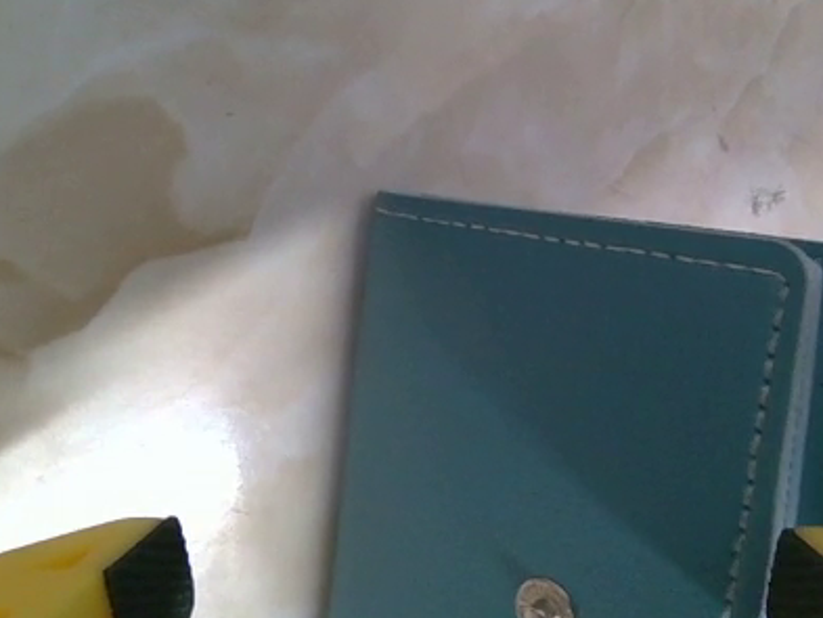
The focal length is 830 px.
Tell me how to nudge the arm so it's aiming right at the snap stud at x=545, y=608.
Right by 9 mm, then down by 22 mm.
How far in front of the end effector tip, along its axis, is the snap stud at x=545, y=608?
13 mm.
